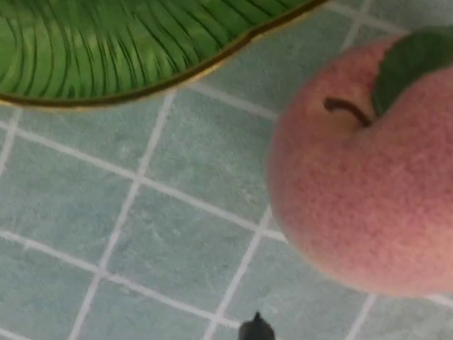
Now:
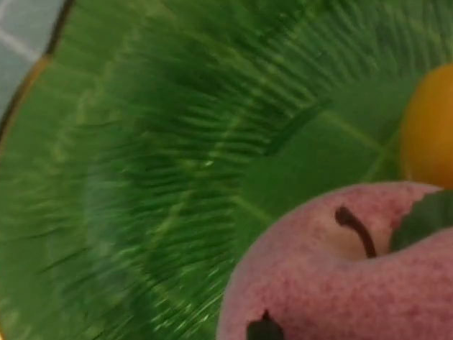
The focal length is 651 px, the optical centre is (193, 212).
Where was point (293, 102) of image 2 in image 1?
out of view
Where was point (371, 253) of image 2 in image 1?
moved
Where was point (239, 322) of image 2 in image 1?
moved
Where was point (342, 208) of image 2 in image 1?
moved
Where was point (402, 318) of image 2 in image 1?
moved
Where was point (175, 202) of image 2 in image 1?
out of view
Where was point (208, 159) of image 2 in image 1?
out of view
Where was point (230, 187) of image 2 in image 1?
out of view
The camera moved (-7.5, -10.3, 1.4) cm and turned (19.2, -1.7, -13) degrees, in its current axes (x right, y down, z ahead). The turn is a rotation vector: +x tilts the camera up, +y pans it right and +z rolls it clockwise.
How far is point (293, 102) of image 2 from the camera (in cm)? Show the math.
Match in image 1: out of view, so can't triangulate
Depth by eye: about 23.7 cm
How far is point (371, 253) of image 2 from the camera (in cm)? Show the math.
Match in image 1: it moved, so can't triangulate
Depth by eye: about 14.1 cm
